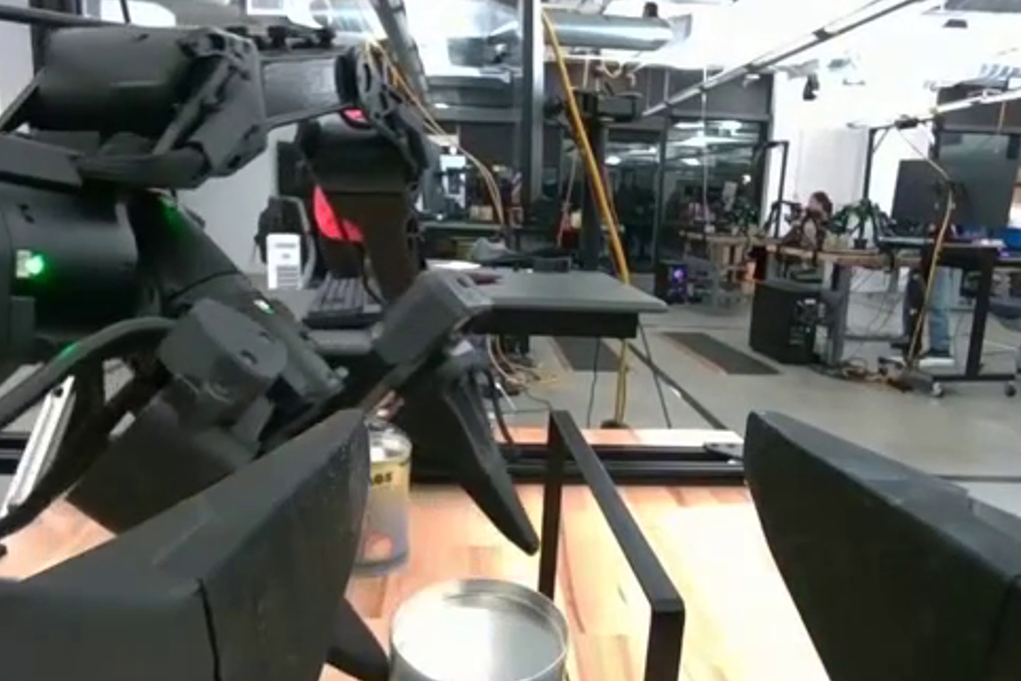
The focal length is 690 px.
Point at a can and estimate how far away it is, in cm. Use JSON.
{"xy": [476, 629], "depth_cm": 26.6}
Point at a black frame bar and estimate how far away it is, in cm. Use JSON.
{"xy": [660, 586], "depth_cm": 21.7}
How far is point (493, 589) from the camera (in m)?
0.285
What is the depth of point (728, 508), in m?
0.701
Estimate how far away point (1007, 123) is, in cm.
490.2
